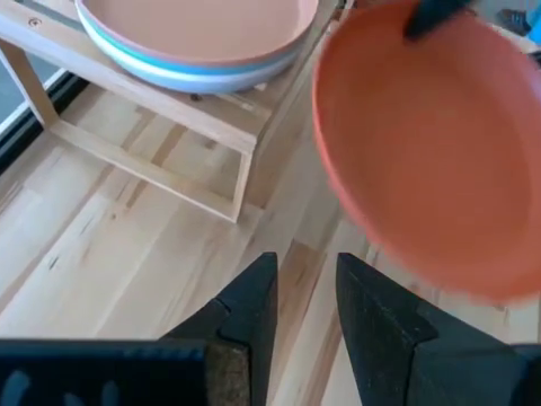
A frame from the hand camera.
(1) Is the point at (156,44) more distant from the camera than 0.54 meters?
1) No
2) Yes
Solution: 1) No
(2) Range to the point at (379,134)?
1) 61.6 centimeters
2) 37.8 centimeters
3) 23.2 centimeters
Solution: 3) 23.2 centimeters
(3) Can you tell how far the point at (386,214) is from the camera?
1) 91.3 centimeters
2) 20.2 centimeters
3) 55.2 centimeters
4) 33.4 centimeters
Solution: 2) 20.2 centimeters
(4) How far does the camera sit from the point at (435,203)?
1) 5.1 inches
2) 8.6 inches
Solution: 2) 8.6 inches
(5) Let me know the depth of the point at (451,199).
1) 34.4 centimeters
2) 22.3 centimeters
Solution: 2) 22.3 centimeters
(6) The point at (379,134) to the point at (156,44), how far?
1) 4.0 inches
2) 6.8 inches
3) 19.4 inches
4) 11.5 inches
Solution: 2) 6.8 inches
